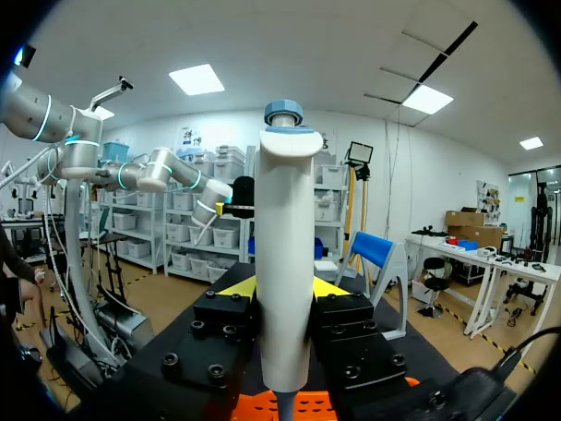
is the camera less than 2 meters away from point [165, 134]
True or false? False
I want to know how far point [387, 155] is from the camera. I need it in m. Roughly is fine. 2.64 meters
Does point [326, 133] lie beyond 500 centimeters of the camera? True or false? False
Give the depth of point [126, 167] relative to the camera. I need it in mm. 678 millimeters
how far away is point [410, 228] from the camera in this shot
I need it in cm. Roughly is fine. 262 centimeters
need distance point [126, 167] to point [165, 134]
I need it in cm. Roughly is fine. 284 centimeters
